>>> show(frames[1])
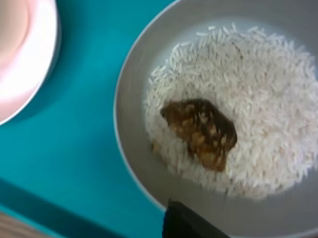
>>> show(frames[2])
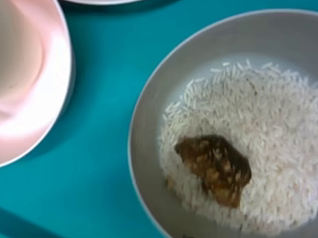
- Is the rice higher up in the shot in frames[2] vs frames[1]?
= no
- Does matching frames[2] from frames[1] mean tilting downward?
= no
